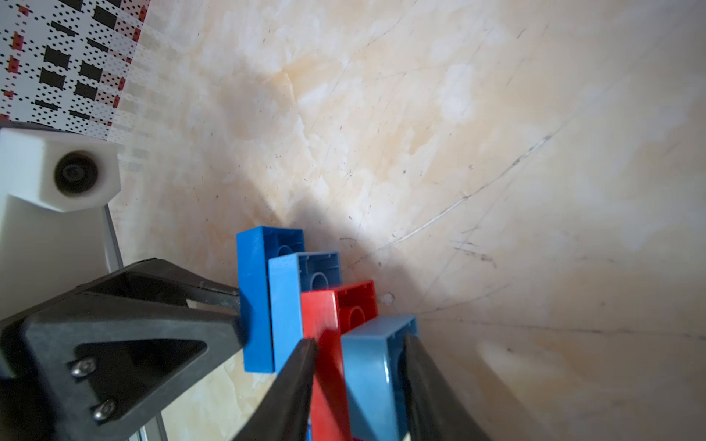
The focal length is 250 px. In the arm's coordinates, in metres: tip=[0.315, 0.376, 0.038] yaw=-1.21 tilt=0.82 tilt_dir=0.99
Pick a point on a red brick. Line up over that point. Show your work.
Red brick: at (324, 317)
Where the gripper would land: (356, 358)
Gap right in the image ≈ -0.010 m
Gap up in the image ≈ 0.014 m
Image right, in the arm's axes = (cos(yaw), sin(yaw)) = (cos(-1.21), sin(-1.21)) = (0.353, -0.936)
Image up, in the arm's axes = (-sin(yaw), cos(yaw)) = (0.936, 0.353)
Move = gap right × image right + gap up × image up = -0.010 × (0.353, -0.936) + 0.014 × (0.936, 0.353) = (0.010, 0.014) m
Goal = tip + move = (0.315, 0.376) + (0.010, 0.014) = (0.325, 0.390) m
Length of the move = √(0.010² + 0.014²) = 0.017 m
Lined up already (within 0.02 m)? 0.017 < 0.02, so yes
